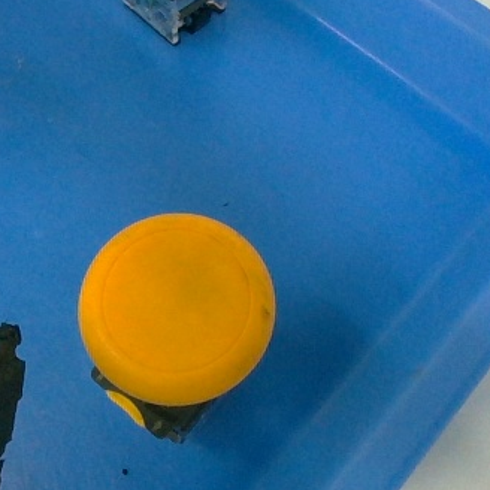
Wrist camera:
Q: The yellow button: still ahead of the fingertips after they advance 32 millimetres in the direction they face?
A: No
Q: Say whether the arm needs to shift left or right to align with the yellow button.
A: Left
